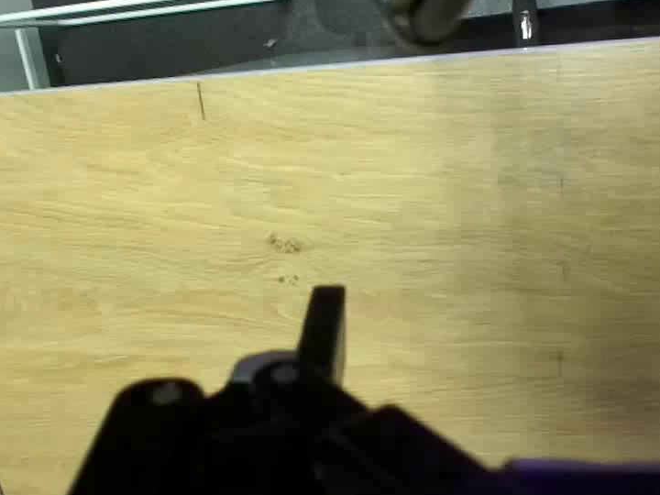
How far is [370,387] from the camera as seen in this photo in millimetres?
495

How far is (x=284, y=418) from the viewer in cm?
10.6

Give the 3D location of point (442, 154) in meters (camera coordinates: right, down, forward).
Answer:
(0.071, -0.058, 0.419)

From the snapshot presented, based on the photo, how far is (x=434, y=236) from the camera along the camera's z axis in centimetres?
43.8

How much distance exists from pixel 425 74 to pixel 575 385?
0.226m

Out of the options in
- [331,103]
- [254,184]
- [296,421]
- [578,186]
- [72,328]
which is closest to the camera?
[296,421]

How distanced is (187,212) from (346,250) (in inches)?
4.80

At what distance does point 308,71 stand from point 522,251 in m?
0.178

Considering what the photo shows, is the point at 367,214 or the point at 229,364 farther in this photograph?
the point at 229,364

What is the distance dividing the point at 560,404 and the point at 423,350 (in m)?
0.100

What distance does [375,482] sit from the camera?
0.085 m

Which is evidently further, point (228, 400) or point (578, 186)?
point (578, 186)

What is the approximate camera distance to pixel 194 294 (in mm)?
521

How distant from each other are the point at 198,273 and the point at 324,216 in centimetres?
11.5

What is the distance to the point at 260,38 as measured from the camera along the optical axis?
1.185 m

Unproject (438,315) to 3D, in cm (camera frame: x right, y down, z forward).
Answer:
(7.5, 4.7, 45.6)

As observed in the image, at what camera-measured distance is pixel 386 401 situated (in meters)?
0.495

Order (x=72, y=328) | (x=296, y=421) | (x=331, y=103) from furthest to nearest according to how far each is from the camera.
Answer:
1. (x=72, y=328)
2. (x=331, y=103)
3. (x=296, y=421)

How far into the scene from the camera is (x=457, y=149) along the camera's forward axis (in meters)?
0.414

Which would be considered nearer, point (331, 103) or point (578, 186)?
point (578, 186)

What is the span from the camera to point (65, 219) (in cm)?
53.8

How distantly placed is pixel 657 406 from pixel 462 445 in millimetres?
138

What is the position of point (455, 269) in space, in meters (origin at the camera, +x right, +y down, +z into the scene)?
(0.083, 0.015, 0.441)
